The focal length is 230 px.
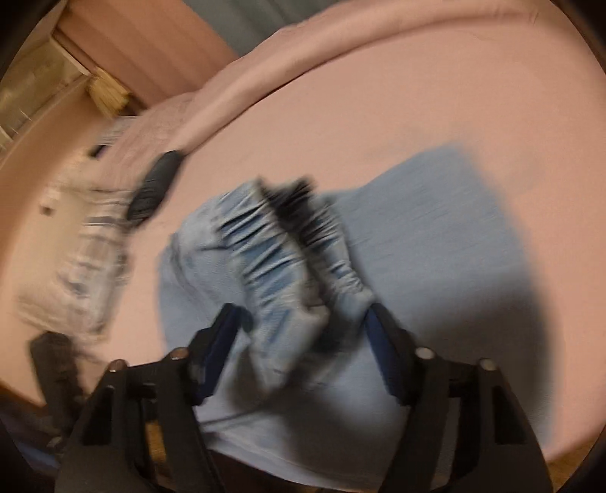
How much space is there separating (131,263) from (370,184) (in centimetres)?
66.7

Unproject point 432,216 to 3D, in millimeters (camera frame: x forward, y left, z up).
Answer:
(119, -74, 18)

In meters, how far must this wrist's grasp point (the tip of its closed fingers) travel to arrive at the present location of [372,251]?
0.052

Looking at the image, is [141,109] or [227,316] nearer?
[227,316]

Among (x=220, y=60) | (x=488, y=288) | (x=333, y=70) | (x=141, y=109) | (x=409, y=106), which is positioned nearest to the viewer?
(x=488, y=288)

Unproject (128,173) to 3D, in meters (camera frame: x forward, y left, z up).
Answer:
(0.789, 0.790, 0.333)

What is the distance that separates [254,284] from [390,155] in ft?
0.478

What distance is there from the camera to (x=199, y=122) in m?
0.582

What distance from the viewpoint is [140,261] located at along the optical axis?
1.516 ft

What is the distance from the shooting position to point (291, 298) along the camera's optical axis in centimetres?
10.0

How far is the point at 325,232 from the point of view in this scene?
0.431ft

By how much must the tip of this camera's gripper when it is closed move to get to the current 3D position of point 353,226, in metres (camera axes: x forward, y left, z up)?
(0.016, -0.031, 0.050)

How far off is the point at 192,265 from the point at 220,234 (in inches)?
1.37

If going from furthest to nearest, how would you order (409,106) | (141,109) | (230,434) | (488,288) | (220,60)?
(141,109) → (220,60) → (409,106) → (230,434) → (488,288)

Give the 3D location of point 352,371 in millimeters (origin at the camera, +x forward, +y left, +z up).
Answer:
(107, -25, -64)

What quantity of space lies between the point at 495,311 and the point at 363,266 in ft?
0.262

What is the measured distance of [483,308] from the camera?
0.083 metres

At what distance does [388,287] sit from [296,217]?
0.064m

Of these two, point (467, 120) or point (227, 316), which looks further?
point (467, 120)

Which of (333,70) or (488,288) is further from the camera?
(333,70)

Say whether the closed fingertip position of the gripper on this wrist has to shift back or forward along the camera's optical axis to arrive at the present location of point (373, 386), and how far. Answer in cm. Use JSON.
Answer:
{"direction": "back", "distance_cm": 3.2}

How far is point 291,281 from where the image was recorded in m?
0.104

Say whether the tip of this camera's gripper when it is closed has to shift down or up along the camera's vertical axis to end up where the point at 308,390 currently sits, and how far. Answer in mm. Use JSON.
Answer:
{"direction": "down", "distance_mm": 45}

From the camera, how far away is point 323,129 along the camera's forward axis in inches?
9.82

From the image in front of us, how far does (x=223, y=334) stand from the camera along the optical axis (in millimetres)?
89

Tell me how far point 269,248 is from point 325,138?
0.181m

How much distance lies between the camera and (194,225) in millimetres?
128
